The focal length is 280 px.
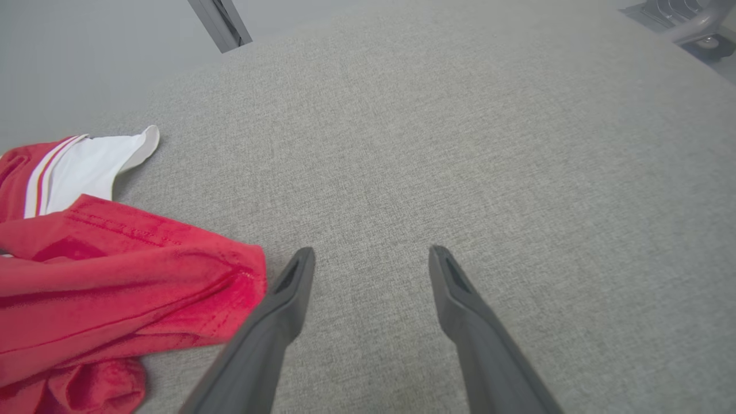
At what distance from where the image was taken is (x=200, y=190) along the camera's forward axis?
7.21 inches

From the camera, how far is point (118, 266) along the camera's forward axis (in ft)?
0.384

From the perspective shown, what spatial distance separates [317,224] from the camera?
15.6 centimetres

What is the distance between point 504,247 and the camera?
136 mm

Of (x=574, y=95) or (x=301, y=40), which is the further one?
(x=301, y=40)

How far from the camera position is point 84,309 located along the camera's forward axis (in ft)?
0.385

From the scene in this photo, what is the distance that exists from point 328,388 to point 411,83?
0.196 meters

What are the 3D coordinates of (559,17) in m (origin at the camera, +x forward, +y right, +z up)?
(0.215, 0.151, 0.167)

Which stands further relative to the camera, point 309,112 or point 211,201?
point 309,112

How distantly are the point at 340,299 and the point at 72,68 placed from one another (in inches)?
28.37

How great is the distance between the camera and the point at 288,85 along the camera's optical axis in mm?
227

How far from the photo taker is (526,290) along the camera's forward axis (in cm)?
12.6

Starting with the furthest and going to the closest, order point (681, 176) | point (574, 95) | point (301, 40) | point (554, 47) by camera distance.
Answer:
point (301, 40)
point (554, 47)
point (574, 95)
point (681, 176)

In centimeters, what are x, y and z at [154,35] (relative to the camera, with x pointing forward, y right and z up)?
(49.3, -38.6, 35.0)

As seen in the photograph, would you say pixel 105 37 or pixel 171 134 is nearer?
pixel 171 134

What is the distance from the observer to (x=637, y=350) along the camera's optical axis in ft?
0.354

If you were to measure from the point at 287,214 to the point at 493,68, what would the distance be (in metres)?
0.172

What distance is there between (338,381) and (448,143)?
0.459 ft

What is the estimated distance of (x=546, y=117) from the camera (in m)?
0.167

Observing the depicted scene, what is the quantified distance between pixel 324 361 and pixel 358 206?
0.080 m

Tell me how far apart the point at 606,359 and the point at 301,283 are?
122 millimetres

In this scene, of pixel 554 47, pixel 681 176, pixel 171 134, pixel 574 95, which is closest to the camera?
pixel 681 176

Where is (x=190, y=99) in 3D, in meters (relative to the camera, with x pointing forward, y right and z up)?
(0.252, -0.160, 0.117)
